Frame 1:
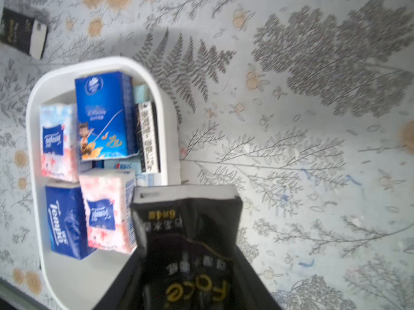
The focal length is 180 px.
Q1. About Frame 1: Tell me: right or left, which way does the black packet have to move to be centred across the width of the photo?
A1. right

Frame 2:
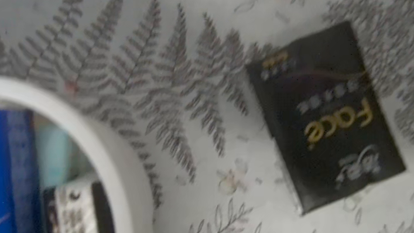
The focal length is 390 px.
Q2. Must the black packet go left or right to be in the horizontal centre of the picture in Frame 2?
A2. left

